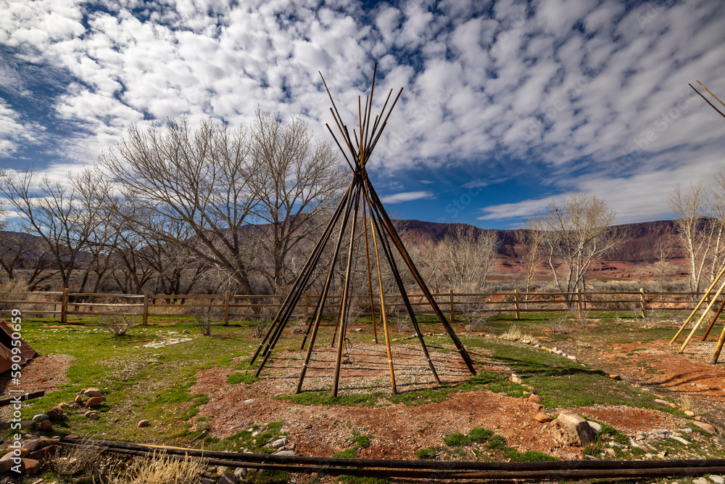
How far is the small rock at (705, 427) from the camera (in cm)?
369.7
